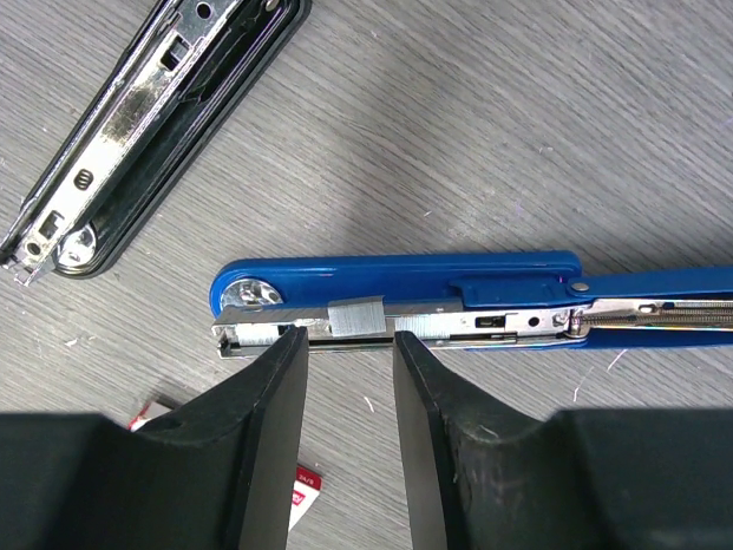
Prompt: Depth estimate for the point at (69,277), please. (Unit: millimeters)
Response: 200 mm

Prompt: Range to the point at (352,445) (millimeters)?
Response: 236 mm

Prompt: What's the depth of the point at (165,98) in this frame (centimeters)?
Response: 14.3 cm

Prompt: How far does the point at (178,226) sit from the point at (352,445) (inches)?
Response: 5.4 in

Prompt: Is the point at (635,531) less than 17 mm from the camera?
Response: no

